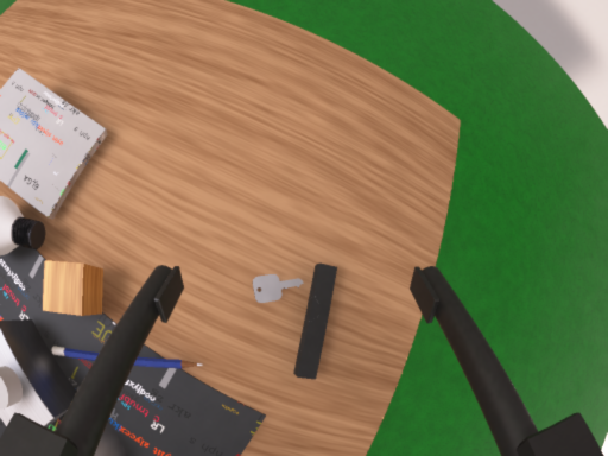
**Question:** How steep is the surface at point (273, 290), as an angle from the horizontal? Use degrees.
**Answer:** approximately 0°

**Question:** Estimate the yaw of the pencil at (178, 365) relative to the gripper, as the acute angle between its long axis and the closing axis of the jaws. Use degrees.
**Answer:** approximately 2°

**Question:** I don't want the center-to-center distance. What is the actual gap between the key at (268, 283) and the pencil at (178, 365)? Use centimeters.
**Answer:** approximately 7 cm

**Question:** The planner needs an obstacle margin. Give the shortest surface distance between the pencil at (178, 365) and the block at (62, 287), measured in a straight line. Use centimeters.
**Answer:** approximately 3 cm

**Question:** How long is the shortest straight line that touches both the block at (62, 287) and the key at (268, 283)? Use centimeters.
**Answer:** approximately 14 cm

